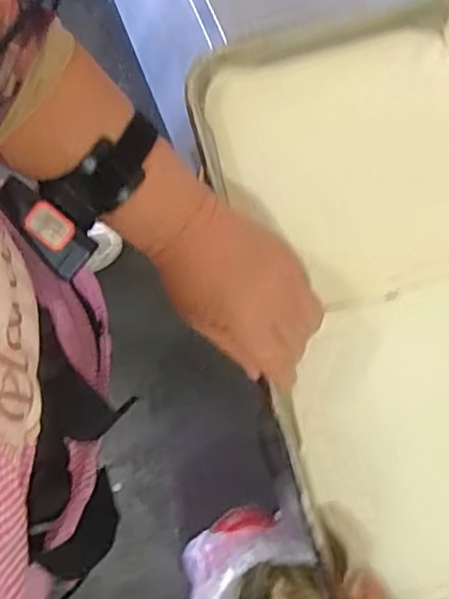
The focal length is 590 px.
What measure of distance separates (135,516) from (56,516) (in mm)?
1058

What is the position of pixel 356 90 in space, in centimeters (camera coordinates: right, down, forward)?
(9.8, -15.9, 44.2)

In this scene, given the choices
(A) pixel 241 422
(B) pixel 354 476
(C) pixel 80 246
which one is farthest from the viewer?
(A) pixel 241 422

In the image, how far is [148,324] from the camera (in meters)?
1.301

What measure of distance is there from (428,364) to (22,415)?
290 millimetres

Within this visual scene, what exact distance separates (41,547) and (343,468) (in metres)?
0.208

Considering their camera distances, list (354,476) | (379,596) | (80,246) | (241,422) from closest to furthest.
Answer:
(80,246) < (379,596) < (354,476) < (241,422)

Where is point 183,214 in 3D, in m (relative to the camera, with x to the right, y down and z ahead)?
(-0.026, -0.053, 0.356)

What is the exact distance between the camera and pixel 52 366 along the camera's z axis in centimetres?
36.4

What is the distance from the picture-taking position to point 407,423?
0.463 metres

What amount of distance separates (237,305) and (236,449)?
1.032 m

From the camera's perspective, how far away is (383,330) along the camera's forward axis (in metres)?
0.455

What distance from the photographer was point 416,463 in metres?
0.462

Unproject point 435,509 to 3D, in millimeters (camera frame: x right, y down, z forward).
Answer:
(129, 124, 462)

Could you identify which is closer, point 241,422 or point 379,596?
point 379,596

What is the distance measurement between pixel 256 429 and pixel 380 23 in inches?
39.61

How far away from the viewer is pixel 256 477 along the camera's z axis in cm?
134.2

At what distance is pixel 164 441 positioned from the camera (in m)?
1.357

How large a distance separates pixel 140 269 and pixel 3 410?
1014 mm

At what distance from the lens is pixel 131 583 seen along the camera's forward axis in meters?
1.357

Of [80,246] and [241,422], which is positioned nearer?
[80,246]

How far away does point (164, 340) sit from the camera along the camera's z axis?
1.310 metres
